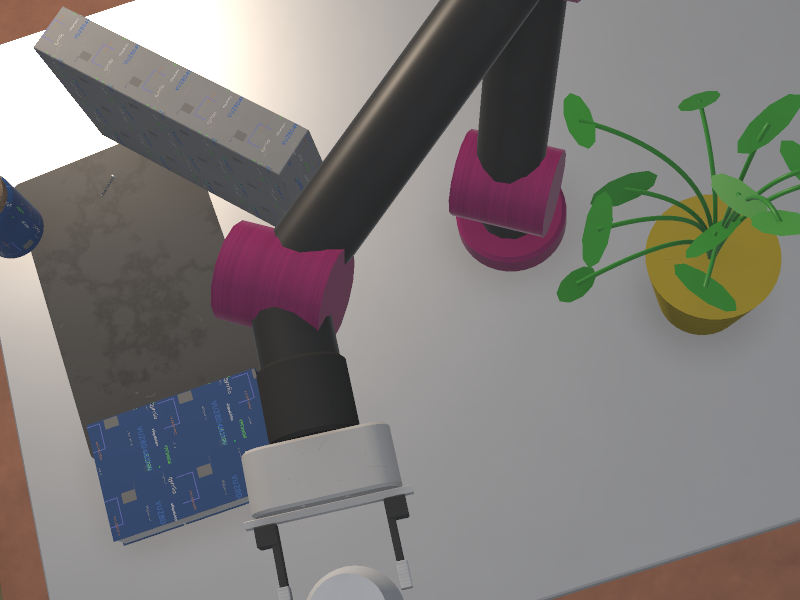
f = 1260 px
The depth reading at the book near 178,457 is 1.2 m.
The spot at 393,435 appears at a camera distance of 1.2 m.
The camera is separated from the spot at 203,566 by 1.2 m.
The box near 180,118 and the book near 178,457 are 0.3 m apart.
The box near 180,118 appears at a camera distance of 1.2 m.
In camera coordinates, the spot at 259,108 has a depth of 1.1 m.
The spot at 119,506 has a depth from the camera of 1.2 m.
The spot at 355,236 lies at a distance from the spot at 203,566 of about 0.4 m.
